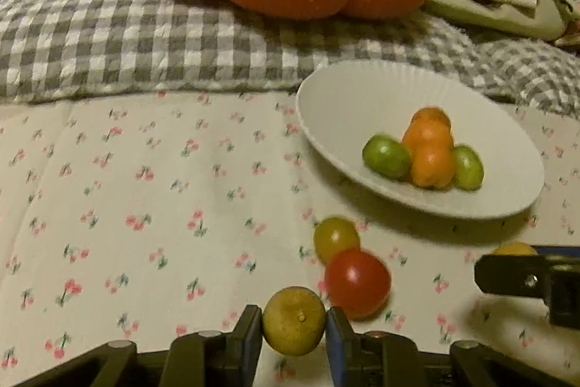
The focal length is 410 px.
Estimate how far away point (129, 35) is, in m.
0.346
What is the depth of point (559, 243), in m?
0.293
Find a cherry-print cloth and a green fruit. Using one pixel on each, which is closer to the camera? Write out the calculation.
Cherry-print cloth: pixel (27, 237), depth ≈ 23.4 cm
Green fruit: pixel (384, 155), depth ≈ 27.6 cm
Comparison: 23.4 < 27.6
Closer to the camera: cherry-print cloth
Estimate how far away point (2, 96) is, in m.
0.319
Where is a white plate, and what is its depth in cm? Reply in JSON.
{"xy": [347, 102], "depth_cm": 34.8}
